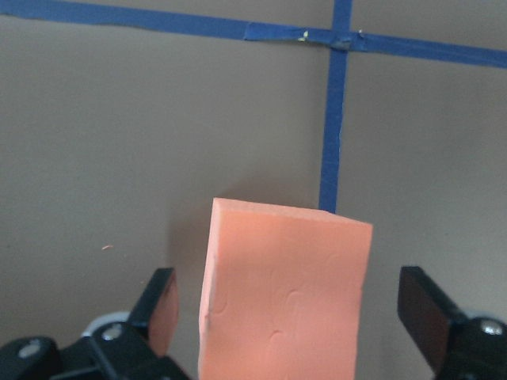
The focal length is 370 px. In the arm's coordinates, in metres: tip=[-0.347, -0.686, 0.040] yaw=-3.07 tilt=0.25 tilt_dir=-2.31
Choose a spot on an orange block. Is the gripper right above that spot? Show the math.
Orange block: at (286, 267)
Going straight down, the gripper lands at: (286, 278)
Offset right in the image: about -0.006 m
Offset up in the image: about 0.011 m
Image right, in the arm's axes = (cos(yaw), sin(yaw)) = (cos(-3.07), sin(-3.07)) = (-0.997, -0.072)
Image up, in the arm's axes = (-sin(yaw), cos(yaw)) = (0.072, -0.997)
Move = offset right * image right + offset up * image up = -0.006 * (-0.997, -0.072) + 0.011 * (0.072, -0.997) = (0.007, -0.011) m
New position = tip + move = (-0.347, -0.686) + (0.007, -0.011) = (-0.340, -0.697) m
Distance to move = sqrt(0.007^2 + (-0.011)^2) = 0.013 m
Lined up (within 0.02 m)? 0.013 < 0.02, so yes
